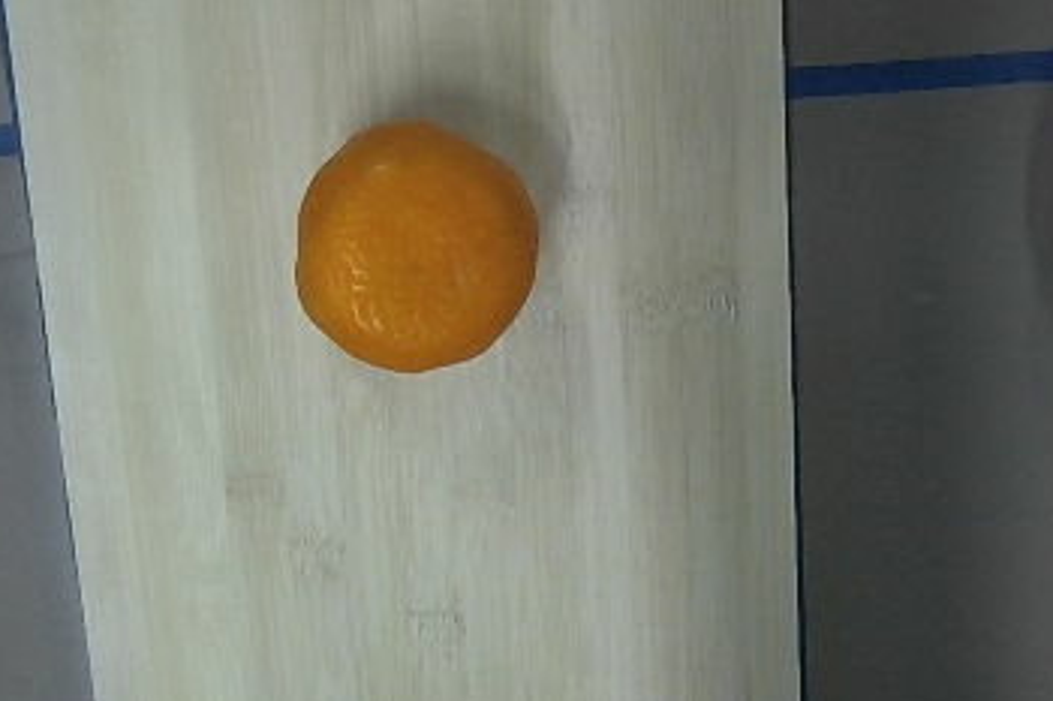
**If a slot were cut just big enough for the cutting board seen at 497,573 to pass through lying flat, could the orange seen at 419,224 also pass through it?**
yes

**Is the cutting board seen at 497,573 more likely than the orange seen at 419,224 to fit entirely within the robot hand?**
no

